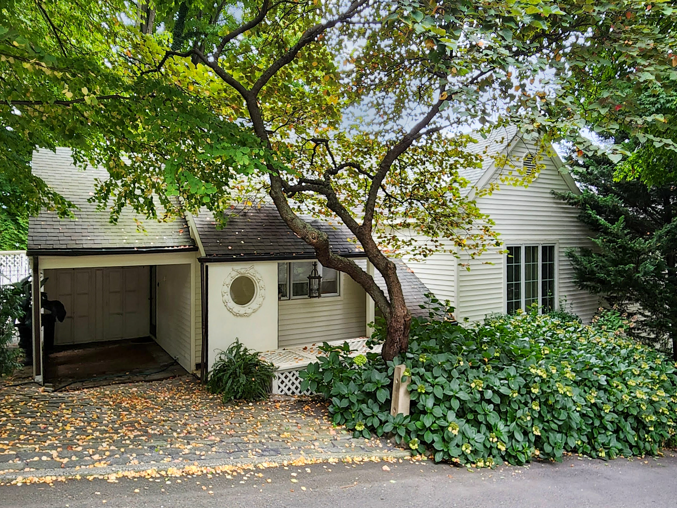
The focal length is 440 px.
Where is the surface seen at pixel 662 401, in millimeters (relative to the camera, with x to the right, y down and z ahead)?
(4861, 2204, 6395)

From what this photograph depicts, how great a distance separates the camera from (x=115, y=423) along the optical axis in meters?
5.91

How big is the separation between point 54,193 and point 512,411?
25.6 feet

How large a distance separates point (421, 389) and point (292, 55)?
206 inches

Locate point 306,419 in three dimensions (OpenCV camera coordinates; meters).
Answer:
(-0.46, 2.39, 6.36)

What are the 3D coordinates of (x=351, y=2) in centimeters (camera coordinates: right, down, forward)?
(20, -381, 661)

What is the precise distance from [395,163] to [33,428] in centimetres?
717

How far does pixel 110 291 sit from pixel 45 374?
11.2 ft

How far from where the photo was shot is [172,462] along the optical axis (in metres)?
4.55

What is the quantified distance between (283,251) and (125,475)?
17.1 feet

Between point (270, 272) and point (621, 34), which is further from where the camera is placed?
point (270, 272)

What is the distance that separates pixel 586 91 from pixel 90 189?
10.4 meters

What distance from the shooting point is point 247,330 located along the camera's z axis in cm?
852

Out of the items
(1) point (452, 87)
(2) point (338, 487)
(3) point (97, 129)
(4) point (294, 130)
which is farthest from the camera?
(4) point (294, 130)

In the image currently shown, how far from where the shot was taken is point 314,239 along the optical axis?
654 cm

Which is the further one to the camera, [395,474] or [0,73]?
[0,73]

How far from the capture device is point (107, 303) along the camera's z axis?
38.7ft

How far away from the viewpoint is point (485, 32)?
454cm

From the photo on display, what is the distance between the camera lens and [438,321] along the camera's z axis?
7.85 metres

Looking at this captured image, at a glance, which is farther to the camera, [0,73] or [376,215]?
[376,215]

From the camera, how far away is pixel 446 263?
1093 centimetres

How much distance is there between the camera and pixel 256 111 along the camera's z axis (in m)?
6.77

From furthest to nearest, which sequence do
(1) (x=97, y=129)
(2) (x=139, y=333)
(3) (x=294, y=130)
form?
(2) (x=139, y=333), (3) (x=294, y=130), (1) (x=97, y=129)
